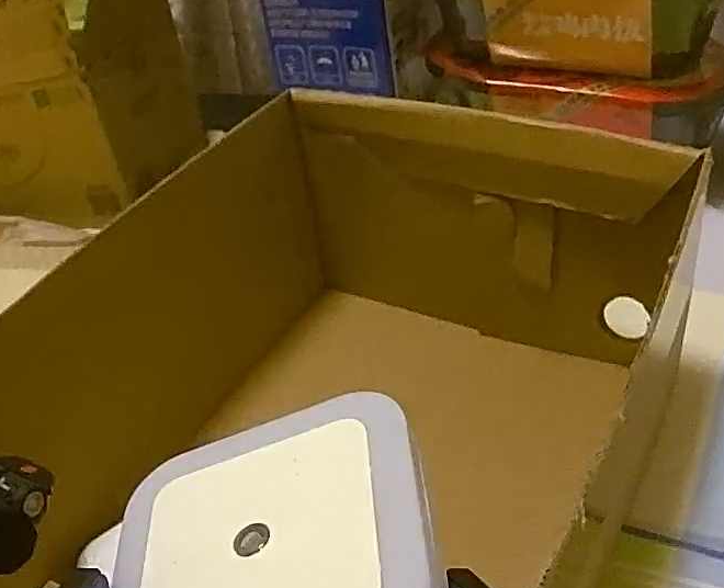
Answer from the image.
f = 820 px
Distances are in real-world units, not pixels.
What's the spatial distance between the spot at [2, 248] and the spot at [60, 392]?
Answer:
92.4 centimetres
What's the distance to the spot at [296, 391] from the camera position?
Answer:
41.8 centimetres
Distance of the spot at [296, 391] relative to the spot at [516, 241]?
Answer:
13.4 centimetres
